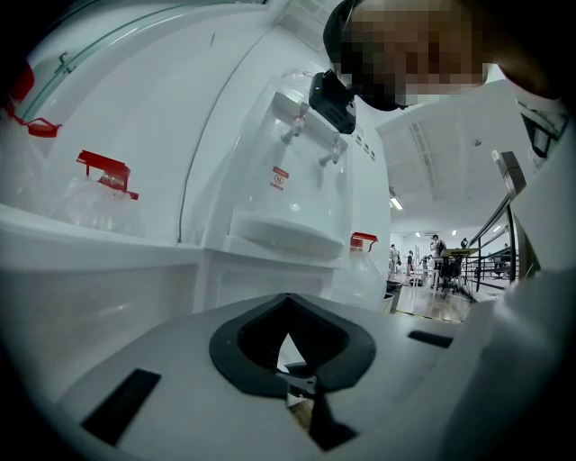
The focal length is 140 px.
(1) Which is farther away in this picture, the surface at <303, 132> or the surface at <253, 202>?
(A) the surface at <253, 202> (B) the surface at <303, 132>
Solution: B
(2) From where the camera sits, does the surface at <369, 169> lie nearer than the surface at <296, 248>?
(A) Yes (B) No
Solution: B
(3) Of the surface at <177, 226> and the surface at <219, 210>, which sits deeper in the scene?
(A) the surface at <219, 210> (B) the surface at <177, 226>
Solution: B
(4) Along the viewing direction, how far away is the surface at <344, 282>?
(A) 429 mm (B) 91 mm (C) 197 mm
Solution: A
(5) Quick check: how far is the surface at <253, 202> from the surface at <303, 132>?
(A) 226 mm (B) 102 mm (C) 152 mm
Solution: A
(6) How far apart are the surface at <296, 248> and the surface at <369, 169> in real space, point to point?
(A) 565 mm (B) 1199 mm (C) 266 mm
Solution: B
